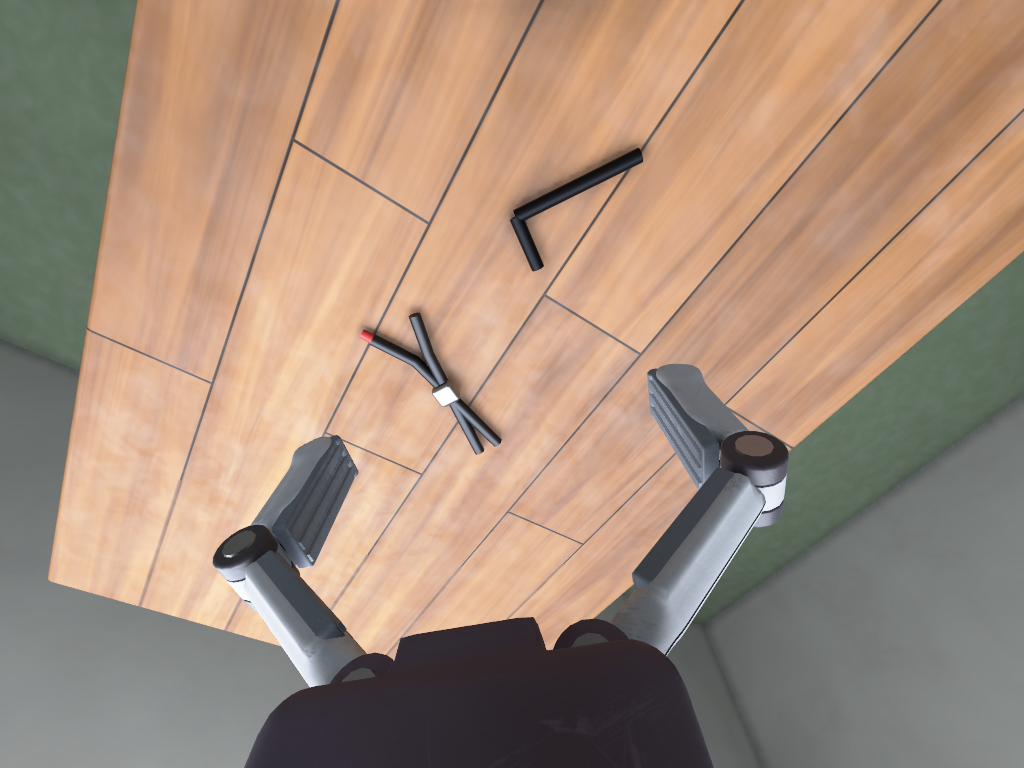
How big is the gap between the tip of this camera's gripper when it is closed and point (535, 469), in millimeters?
391

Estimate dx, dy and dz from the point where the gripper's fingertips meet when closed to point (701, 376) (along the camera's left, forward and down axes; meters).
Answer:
(-0.055, -0.017, -0.013)

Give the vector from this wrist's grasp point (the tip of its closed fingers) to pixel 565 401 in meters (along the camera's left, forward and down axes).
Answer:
(-0.063, 0.332, 0.008)

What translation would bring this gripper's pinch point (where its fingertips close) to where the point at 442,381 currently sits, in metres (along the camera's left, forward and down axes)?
(0.065, 0.304, -0.014)

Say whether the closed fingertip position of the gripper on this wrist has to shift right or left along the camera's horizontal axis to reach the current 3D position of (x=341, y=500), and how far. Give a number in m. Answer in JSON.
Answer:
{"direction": "left", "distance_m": 0.043}

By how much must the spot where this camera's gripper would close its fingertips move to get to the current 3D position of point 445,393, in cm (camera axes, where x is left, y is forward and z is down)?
(6.2, 30.3, -0.2)

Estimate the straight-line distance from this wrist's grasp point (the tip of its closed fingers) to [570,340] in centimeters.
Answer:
30.9

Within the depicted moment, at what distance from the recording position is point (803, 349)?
43.7cm

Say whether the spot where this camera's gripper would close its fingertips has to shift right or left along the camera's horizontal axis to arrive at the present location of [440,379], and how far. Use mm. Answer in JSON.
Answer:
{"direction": "left", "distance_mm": 67}

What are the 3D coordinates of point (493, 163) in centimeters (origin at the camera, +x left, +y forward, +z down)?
(1.5, 34.7, -18.0)

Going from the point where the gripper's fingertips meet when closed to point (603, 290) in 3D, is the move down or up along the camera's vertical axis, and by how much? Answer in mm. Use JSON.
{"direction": "up", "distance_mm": 100}

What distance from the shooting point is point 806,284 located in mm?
403

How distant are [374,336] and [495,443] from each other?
0.172 metres

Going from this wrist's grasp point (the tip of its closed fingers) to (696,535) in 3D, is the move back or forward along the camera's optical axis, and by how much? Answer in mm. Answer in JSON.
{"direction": "back", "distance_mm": 57}

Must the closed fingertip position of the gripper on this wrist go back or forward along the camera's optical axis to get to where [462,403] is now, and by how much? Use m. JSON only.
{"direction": "forward", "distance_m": 0.320}

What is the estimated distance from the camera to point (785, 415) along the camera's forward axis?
1.565 feet

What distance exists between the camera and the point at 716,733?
1.552 metres

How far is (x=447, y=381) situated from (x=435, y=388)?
1.4 cm

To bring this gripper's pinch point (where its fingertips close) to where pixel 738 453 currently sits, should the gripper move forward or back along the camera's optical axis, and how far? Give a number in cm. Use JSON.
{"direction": "back", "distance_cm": 4.5}
